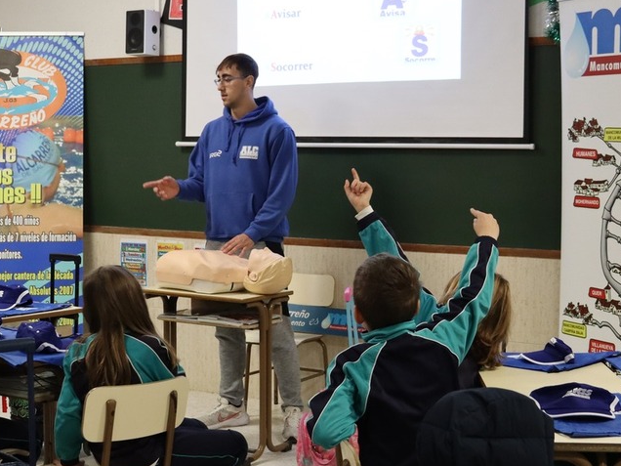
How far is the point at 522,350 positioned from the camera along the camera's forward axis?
5127 mm

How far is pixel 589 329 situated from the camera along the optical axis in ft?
15.5

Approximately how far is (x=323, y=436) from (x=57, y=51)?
463 cm

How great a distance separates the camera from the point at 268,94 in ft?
19.0

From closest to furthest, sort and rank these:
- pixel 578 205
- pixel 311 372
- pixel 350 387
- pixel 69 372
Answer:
pixel 350 387, pixel 69 372, pixel 578 205, pixel 311 372

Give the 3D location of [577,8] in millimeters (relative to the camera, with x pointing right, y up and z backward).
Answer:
(1259, 1059, -4692)

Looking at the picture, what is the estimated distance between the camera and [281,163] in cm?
508

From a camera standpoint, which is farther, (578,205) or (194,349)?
(194,349)

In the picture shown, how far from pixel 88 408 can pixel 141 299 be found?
41 cm

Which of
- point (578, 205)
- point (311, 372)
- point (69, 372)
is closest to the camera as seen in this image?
point (69, 372)

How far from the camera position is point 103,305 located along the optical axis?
122 inches

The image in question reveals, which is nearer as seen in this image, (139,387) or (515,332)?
(139,387)

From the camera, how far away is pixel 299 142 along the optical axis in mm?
5712

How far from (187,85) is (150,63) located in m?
0.35

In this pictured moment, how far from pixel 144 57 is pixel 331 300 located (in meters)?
2.01

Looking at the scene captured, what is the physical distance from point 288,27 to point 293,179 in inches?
42.5

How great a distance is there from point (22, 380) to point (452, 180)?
107 inches

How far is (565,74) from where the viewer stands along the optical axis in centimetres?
476

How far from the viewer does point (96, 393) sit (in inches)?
114

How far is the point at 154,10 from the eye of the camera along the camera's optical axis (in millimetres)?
6250

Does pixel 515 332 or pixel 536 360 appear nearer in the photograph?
pixel 536 360

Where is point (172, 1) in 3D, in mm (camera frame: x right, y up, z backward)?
(-846, 1418, -6120)

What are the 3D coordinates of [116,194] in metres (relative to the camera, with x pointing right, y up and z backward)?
(-1.27, 0.25, -6.52)
